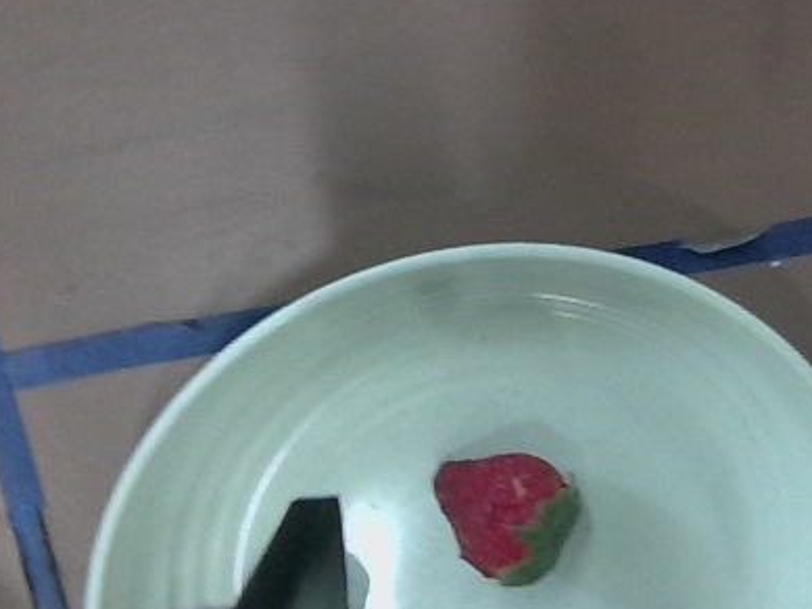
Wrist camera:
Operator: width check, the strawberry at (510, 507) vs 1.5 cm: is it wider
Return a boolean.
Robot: True
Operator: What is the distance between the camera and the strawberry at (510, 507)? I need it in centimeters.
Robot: 22.8 cm
